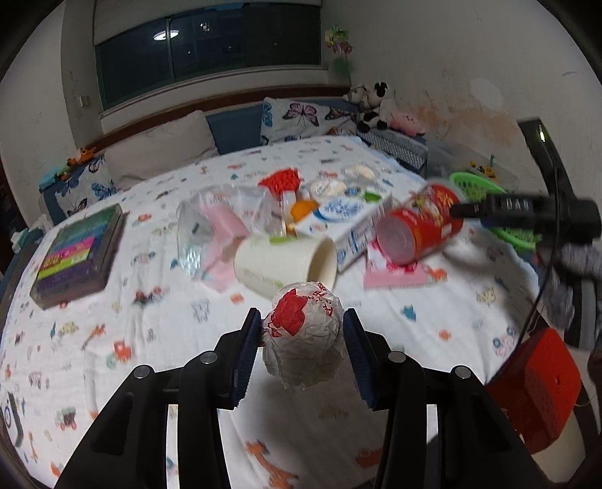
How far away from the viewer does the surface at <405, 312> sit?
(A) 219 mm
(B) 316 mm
(A) 219 mm

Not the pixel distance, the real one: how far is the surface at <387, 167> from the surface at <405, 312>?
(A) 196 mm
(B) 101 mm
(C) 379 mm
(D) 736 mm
(C) 379 mm

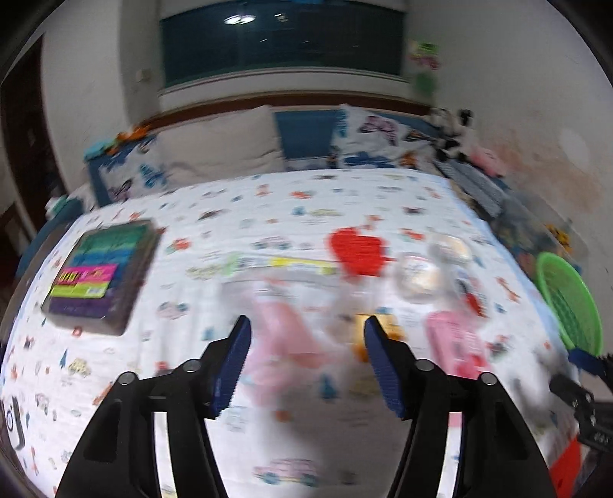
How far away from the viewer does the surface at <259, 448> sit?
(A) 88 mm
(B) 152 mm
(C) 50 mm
(B) 152 mm

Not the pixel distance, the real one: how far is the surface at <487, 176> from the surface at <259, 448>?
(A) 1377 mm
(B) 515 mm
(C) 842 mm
(A) 1377 mm

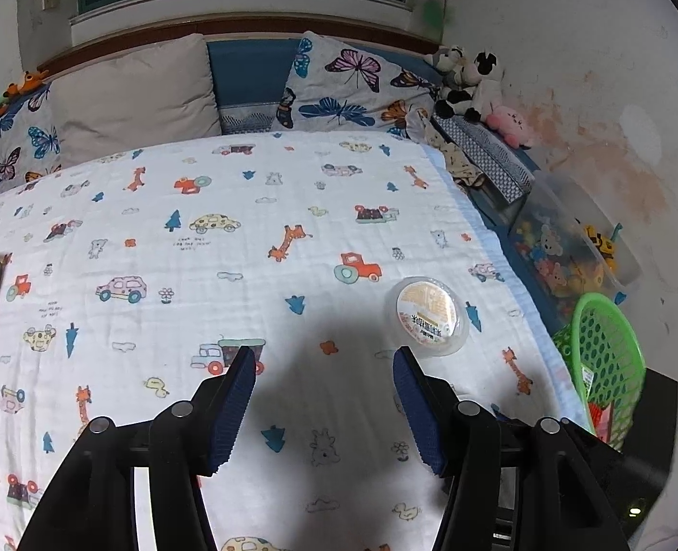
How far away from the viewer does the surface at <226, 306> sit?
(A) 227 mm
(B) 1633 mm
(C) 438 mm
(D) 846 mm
(A) 227 mm

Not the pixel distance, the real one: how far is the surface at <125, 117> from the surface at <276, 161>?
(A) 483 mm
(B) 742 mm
(B) 742 mm

